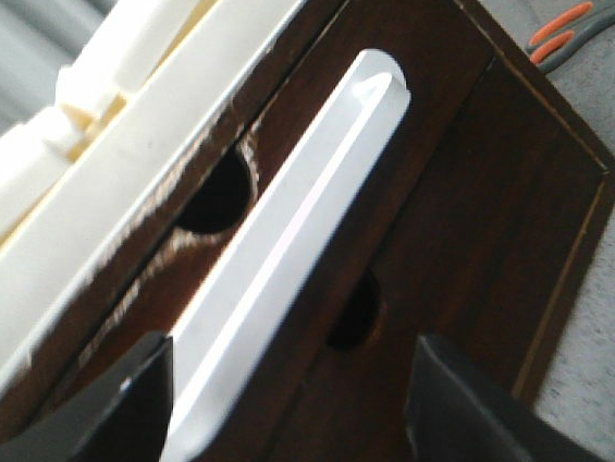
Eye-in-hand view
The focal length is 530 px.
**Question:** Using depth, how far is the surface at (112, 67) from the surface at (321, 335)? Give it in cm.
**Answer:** about 13.6 centimetres

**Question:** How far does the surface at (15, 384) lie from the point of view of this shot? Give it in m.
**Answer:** about 0.186 metres

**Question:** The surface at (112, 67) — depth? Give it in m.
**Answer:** about 0.210 metres

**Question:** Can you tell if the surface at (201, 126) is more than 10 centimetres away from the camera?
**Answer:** yes

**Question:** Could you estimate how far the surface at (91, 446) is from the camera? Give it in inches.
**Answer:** about 2.8 inches

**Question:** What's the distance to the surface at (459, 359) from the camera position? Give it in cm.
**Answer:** about 10.2 centimetres

